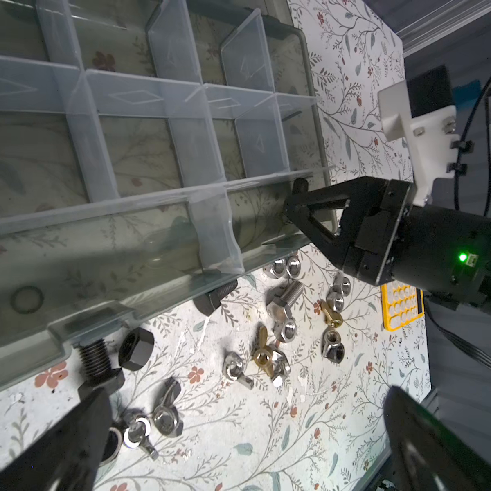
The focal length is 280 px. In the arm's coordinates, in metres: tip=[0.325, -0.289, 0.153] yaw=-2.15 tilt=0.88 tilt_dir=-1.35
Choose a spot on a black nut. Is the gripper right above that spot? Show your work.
Black nut: at (136, 350)
Spot straight below the gripper: (125, 342)
Error right in the image ~ 0.004 m
Error up in the image ~ -0.004 m
Image right, in the arm's axes = (cos(yaw), sin(yaw)) = (cos(-2.15), sin(-2.15)) = (-0.547, -0.837)
Image up, in the arm's axes = (-sin(yaw), cos(yaw)) = (0.837, -0.547)
Move = error right * image right + error up * image up = 0.004 * (-0.547, -0.837) + (-0.004) * (0.837, -0.547) = (-0.006, -0.001) m
New position = tip + move = (0.325, -0.289) + (-0.006, -0.001) = (0.319, -0.290) m
Distance to move = sqrt((-0.006)**2 + (-0.001)**2) = 0.006 m
Lined up (within 0.02 m)? 0.006 < 0.02, so yes
